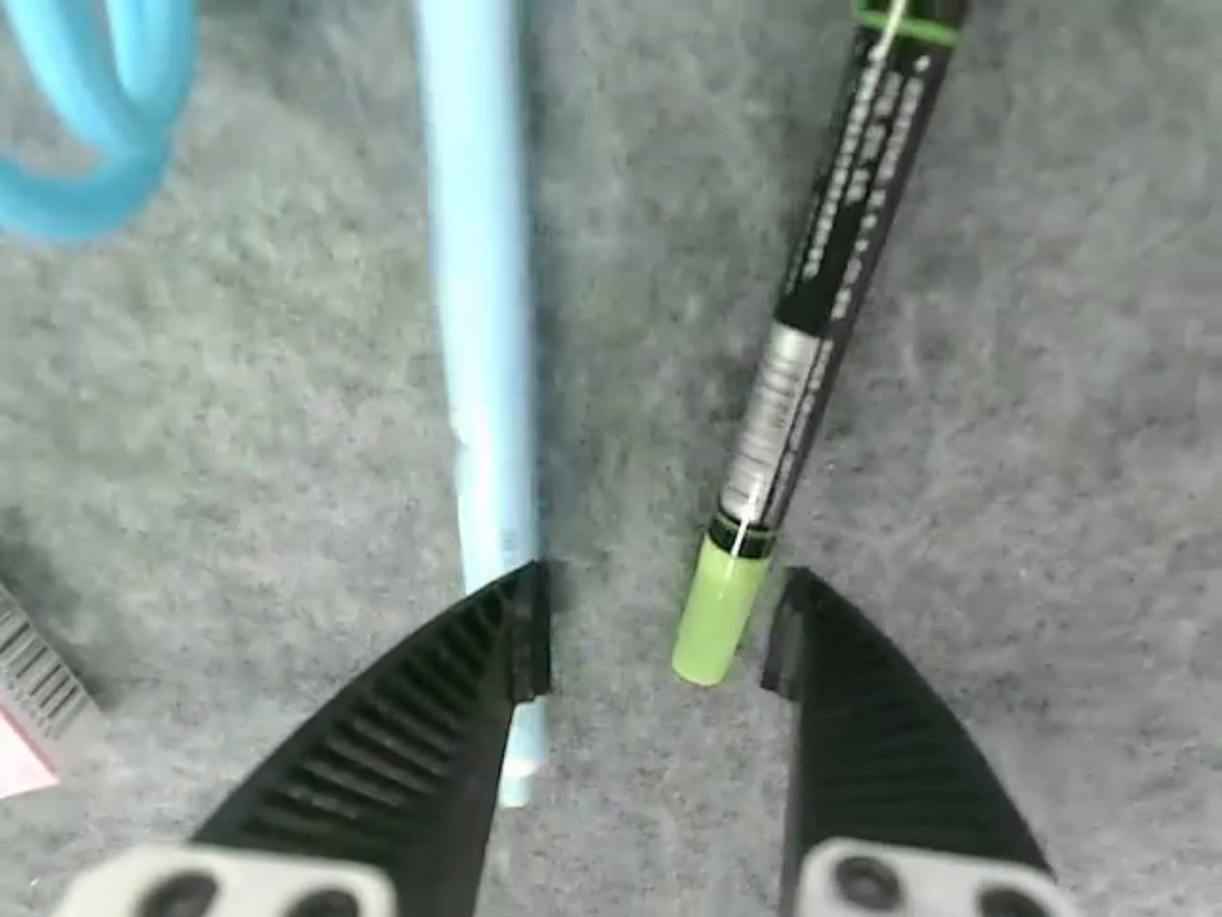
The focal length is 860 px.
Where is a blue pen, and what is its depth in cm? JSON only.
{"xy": [464, 39], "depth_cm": 10.0}
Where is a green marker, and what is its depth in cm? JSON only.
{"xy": [905, 39], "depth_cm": 9.5}
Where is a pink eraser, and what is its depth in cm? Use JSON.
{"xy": [48, 715], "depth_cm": 14.9}
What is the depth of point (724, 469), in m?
0.13
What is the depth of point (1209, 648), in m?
0.14
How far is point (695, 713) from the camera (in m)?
0.15
